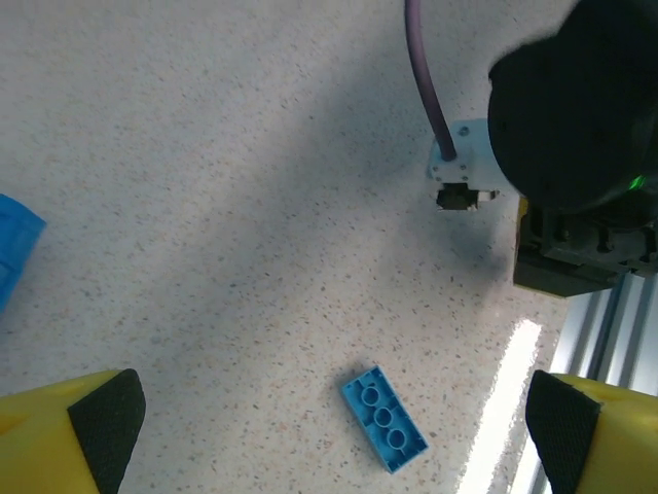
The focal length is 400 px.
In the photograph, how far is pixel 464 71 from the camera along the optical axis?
0.442 meters

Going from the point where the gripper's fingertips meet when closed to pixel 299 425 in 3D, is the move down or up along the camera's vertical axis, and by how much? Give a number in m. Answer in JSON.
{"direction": "down", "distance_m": 0.096}

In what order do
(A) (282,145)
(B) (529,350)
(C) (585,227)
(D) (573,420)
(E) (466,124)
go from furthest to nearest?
(A) (282,145)
(B) (529,350)
(E) (466,124)
(C) (585,227)
(D) (573,420)

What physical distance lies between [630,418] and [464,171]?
0.173 m

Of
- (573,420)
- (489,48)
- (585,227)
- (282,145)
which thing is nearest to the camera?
(573,420)

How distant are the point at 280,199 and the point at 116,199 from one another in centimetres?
14.8

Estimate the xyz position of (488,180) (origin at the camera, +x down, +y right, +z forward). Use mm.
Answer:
(-36, 88, 220)

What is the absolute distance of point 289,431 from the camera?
0.289 meters

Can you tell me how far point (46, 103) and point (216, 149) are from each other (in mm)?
185

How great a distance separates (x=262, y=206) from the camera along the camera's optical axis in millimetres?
363

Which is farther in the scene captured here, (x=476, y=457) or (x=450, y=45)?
(x=450, y=45)

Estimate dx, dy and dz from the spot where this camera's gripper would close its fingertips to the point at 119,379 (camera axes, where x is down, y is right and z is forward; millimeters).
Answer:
(-6, -46, -9)

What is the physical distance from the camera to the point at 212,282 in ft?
1.090

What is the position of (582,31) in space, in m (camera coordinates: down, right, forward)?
(-0.060, 0.071, 0.111)

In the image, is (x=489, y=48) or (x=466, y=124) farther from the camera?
(x=489, y=48)

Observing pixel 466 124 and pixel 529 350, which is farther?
pixel 529 350

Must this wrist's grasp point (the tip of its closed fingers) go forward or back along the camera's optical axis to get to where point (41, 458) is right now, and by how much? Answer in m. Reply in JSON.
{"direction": "back", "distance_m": 0.031}

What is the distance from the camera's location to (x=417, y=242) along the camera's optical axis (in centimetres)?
35.5

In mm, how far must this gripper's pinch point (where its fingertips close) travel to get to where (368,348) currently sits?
229

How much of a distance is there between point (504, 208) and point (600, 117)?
0.896ft

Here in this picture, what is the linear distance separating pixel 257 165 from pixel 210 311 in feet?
0.475

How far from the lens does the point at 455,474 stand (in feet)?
0.925

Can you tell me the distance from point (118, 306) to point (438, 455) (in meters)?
0.271

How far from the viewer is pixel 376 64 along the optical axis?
44.1 cm

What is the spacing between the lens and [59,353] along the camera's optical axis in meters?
0.304

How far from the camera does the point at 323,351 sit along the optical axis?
1.028 ft

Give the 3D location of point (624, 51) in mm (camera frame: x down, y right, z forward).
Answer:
(-51, 77, 103)
